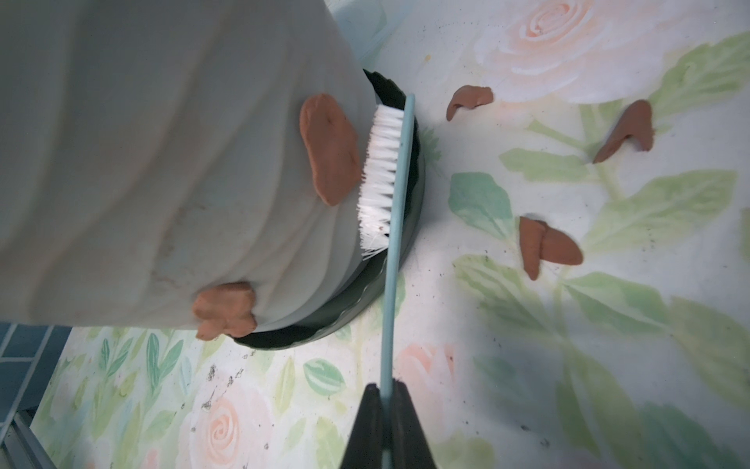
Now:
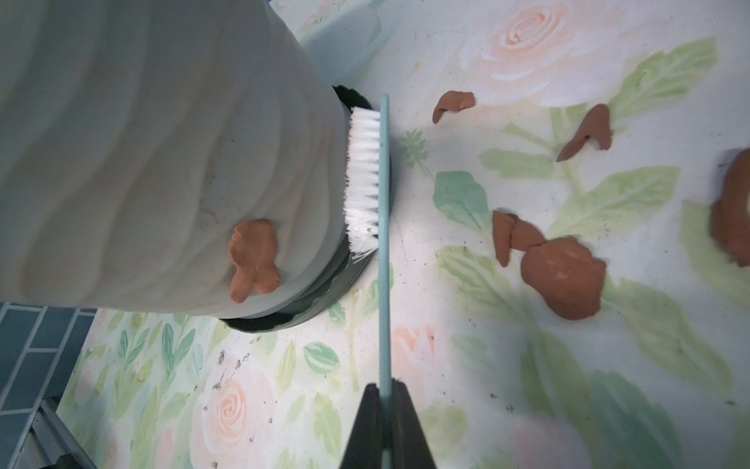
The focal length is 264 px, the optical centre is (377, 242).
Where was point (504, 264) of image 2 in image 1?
[533, 277]
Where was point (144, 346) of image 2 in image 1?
[127, 357]
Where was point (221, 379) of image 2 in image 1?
[211, 397]
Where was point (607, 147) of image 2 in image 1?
[648, 148]
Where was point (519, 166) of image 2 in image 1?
[546, 168]
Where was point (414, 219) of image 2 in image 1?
[427, 224]
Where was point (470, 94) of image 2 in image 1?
[488, 89]
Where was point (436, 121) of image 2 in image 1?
[450, 118]
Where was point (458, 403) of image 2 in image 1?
[484, 434]
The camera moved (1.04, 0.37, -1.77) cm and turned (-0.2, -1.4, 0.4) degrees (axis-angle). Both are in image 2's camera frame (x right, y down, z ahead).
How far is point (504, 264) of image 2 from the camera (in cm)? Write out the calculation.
Match in image 1: (533, 277)
Lens distortion: small
Corrected for the turn = (533, 277) rotated by (0.2, 1.4, -0.4) degrees = (542, 275)
Disparity in x = 542 − 504 = 38 px
Pixels from centre = 542 − 377 = 165 px
Depth = (focal length × move right − pixels from centre × move ahead) ÷ disparity = (264 × 1.04 − 165 × (-1.77)) ÷ 38 = (274.56 − (-292.05)) ÷ 38 = 566.61 ÷ 38 = 14.9 cm
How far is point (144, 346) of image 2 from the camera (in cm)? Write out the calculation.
Match in image 1: (127, 357)
Lens distortion: small
Corrected for the turn = (127, 357) rotated by (0.2, 1.4, -0.4) degrees = (140, 355)
Disparity in y = 355 − 346 = 9 px, too small to triangulate
Depth by eye ≈ 33.2 cm
